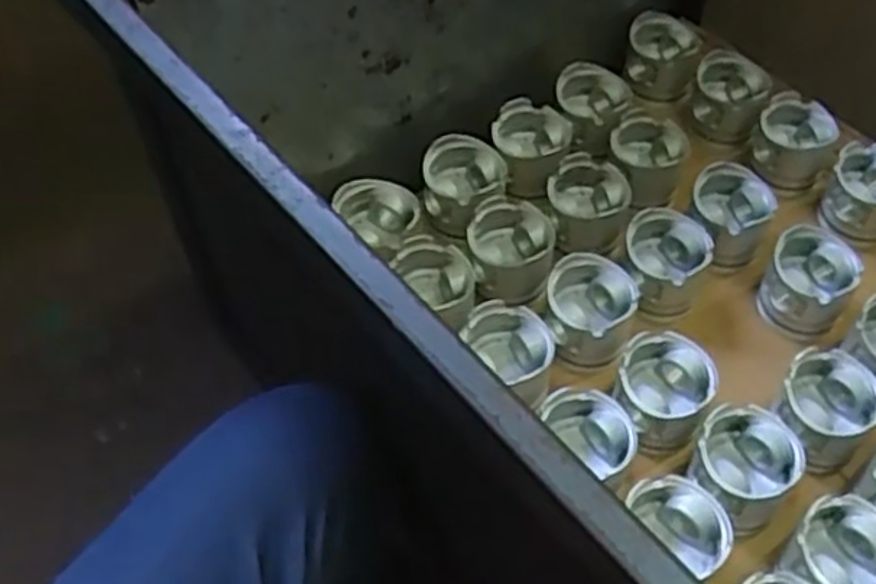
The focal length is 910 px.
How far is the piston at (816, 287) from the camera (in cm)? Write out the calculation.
Endpoints: (835, 235), (778, 326)
Real size ≈ 11.8 cm
Apparent size = √((835 - 778)² + (326 - 235)²) = 107 px
Depth = focal length · real size / apparent size = 910 · 11.8 / 107 = 100.4 cm
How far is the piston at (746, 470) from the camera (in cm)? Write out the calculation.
Endpoints: (709, 415), (781, 504)
Real size ≈ 10.6 cm
Apparent size = √((781 - 709)² + (504 - 415)²) = 114 px
Depth = focal length · real size / apparent size = 910 · 10.6 / 114 = 84.6 cm
